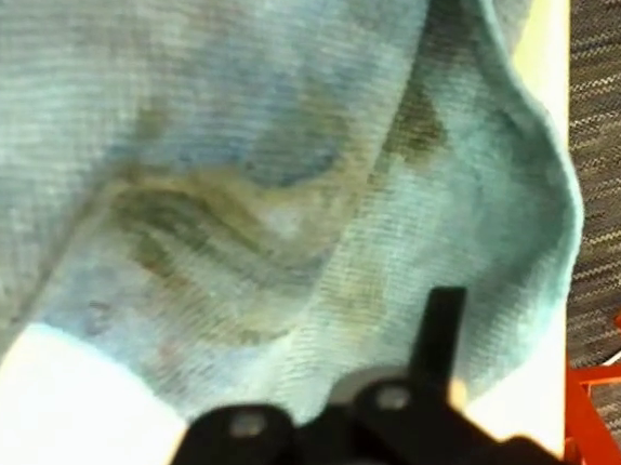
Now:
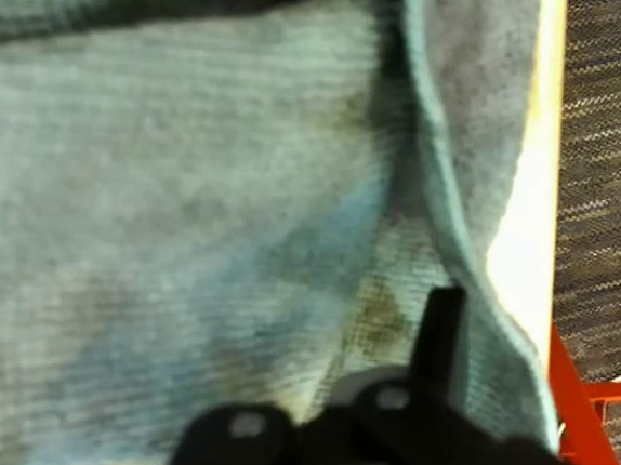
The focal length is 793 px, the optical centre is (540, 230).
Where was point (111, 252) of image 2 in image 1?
out of view
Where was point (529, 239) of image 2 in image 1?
[546, 54]
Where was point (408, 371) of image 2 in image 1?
on the gripper
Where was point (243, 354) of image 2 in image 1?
[325, 90]
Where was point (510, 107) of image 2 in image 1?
out of view
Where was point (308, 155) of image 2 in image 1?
out of view
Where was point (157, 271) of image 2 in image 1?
out of view
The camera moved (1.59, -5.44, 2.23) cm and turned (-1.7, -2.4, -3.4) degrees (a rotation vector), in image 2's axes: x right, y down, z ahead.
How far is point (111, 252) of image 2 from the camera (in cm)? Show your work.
Same point in image 1: out of view, so can't triangulate
Depth by eye ≈ 10.7 cm
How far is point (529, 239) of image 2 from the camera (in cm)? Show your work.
Same point in image 1: (546, 54)
Lens distortion: small
With the camera's turn undone = (546, 54) rotated by (1.7, 2.4, 3.4) degrees = (591, 31)
Disparity in y = 31 - 239 = -208 px
Pixels from centre = 31 - 230 = -199 px
Depth = (focal length · move down - pixels from centre · move ahead) / disparity = (793 · (-5.44) - (-199) · 2.23) / (-208) = (-4313.92 - (-443.77)) / (-208) = -3870.15 / (-208) = 18.6 cm
